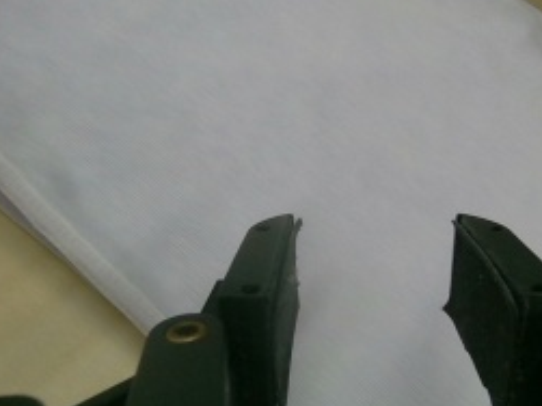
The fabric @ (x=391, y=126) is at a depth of 22.7 cm.
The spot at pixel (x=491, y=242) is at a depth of 8.2 cm.
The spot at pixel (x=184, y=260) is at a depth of 15.8 cm.
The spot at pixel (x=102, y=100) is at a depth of 18.8 cm.
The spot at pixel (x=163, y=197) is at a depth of 17.0 cm.
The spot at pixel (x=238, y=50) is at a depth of 22.7 cm.
